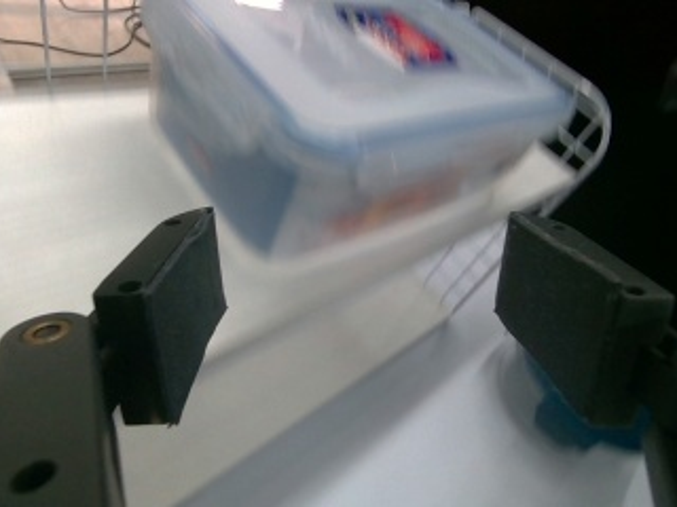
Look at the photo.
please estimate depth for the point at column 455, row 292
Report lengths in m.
0.529 m
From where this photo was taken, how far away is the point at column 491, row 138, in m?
0.203 m
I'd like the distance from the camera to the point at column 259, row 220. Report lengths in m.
0.177 m
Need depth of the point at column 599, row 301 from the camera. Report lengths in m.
0.080 m
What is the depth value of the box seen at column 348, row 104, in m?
0.154 m
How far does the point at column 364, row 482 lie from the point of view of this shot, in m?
0.349 m
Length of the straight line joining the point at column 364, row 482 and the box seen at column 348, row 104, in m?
0.298 m
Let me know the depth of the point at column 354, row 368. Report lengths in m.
0.395 m
